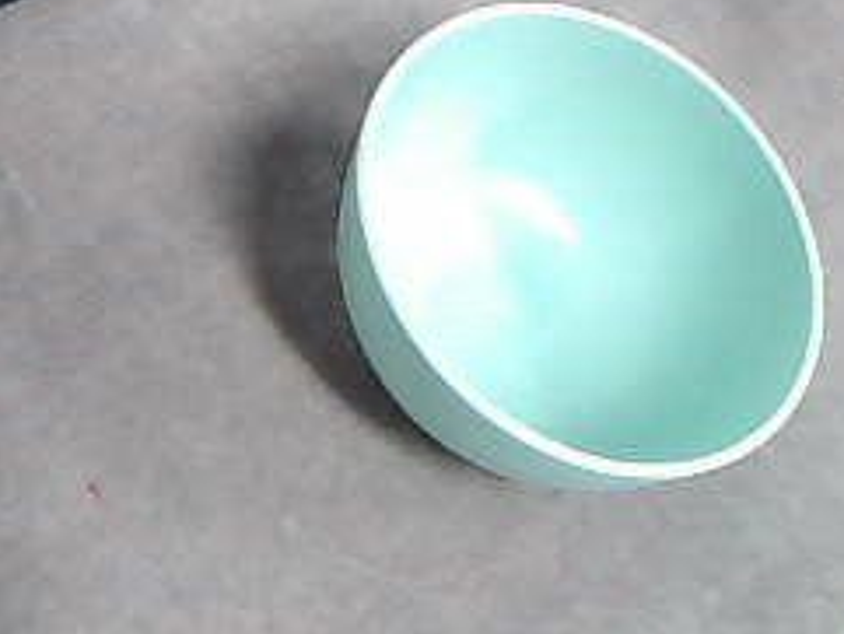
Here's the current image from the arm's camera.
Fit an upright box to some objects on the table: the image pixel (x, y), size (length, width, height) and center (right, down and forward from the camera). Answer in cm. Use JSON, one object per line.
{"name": "mint green bowl", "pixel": [569, 253], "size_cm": [11.9, 11.6, 5.0], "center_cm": [3.2, -1.0, 38.8]}

